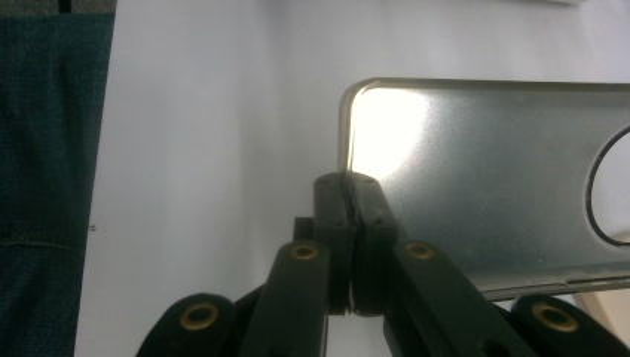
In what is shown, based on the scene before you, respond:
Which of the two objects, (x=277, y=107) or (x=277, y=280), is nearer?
(x=277, y=280)

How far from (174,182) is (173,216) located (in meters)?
0.018

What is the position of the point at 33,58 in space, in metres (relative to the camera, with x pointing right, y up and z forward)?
(-0.188, 0.080, 0.215)

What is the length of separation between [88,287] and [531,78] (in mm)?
317

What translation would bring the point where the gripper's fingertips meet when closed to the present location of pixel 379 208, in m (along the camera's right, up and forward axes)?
(0.007, -0.001, -0.031)

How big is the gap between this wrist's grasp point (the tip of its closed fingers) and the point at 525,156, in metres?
0.070

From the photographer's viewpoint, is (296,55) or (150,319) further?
(296,55)

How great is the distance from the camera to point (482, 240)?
119 millimetres

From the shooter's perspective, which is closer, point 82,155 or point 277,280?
point 277,280

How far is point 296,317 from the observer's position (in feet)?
0.172

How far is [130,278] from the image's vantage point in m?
0.150

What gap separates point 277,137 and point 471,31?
18.2 cm

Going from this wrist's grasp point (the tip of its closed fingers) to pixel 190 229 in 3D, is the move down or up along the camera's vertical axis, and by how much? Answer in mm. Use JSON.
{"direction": "down", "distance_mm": 19}

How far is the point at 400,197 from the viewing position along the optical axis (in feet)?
0.370

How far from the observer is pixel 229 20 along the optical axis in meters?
0.208

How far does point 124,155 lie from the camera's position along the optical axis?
0.168 m

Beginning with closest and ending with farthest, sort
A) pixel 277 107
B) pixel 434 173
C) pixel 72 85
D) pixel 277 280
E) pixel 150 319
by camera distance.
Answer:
pixel 277 280 < pixel 434 173 < pixel 150 319 < pixel 277 107 < pixel 72 85

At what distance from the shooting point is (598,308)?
0.190 m

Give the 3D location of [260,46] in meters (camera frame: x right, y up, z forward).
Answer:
(-0.034, 0.084, 0.206)

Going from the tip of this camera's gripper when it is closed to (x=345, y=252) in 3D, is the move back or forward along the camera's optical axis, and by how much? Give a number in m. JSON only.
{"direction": "back", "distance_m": 0.035}

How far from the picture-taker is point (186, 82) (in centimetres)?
18.8

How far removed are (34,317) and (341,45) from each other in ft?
0.810

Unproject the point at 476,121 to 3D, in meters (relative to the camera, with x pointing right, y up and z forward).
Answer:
(0.056, 0.020, 0.111)

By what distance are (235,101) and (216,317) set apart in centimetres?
15.5

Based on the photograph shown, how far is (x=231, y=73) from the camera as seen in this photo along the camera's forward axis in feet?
0.642

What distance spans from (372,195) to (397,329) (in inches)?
1.33

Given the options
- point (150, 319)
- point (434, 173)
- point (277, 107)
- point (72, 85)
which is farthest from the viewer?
point (72, 85)
